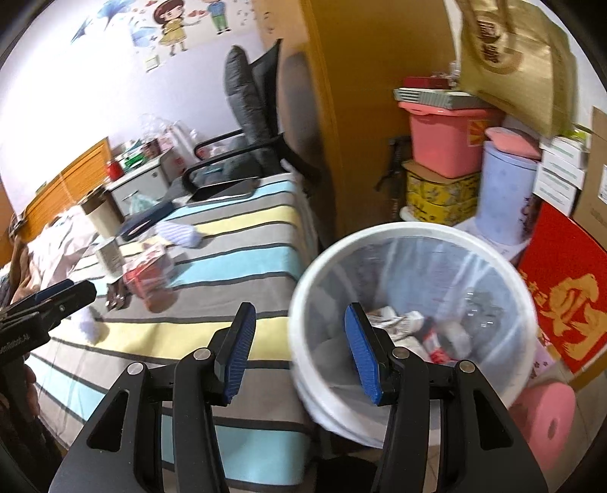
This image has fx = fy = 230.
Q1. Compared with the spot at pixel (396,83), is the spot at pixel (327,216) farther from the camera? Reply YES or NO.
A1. YES

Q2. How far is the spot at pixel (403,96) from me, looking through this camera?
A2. 0.496 metres

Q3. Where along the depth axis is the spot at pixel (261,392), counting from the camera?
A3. 0.150 metres

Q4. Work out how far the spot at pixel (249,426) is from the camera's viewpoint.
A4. 0.129 metres

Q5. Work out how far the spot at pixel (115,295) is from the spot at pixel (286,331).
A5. 0.272 metres

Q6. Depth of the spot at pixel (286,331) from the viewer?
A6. 0.190 metres

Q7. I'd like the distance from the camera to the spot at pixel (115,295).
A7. 0.265 metres

